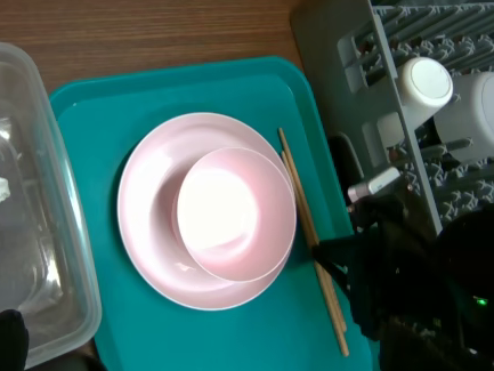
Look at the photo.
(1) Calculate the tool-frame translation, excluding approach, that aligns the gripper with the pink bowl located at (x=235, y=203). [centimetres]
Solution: right: 3.1 cm, down: 9.7 cm
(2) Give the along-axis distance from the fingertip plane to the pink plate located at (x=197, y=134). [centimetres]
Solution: 28.3 cm
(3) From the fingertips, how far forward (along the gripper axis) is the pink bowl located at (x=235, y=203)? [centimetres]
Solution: 26.4 cm
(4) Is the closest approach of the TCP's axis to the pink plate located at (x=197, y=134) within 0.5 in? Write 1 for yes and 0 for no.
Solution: 0
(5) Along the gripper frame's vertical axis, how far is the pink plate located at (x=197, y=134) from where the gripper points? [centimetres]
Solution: down: 3.0 cm
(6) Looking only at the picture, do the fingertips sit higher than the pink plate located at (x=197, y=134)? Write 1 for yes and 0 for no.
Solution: 0
